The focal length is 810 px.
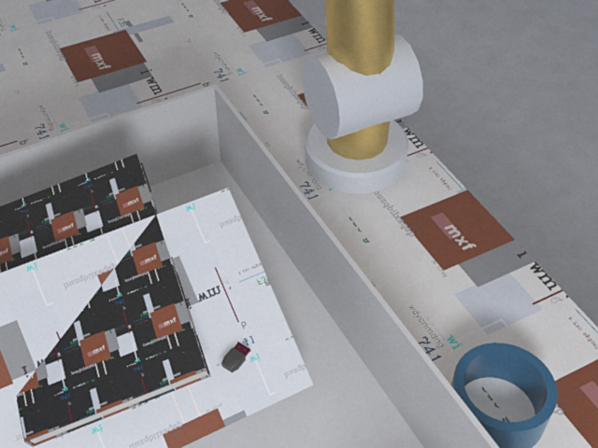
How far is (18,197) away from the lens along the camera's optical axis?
906mm

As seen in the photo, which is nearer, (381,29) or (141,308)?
(141,308)

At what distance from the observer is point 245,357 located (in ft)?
2.39

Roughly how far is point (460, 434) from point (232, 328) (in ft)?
0.73

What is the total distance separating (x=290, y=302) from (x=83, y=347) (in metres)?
0.26

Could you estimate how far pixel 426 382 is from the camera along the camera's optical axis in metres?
0.70

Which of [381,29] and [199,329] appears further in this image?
[381,29]

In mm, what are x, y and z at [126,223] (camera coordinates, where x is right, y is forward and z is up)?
(-160, 747, 0)

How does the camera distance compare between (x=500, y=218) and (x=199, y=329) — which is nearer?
(x=199, y=329)

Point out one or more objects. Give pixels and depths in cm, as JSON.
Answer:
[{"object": "box", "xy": [66, 280], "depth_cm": 71.3}, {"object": "plug", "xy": [235, 357], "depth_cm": 72.6}, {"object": "book", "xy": [120, 321], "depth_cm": 70.1}]

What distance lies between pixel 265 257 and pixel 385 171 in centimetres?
18.2

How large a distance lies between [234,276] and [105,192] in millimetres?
148

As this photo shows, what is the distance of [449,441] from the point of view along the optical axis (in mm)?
707

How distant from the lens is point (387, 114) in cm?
93.0

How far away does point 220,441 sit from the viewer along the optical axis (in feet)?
2.52

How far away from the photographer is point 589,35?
2324mm

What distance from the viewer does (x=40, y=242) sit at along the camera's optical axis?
2.462 feet

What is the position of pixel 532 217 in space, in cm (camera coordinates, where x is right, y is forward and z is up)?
(52.7, 184.4, 1.6)
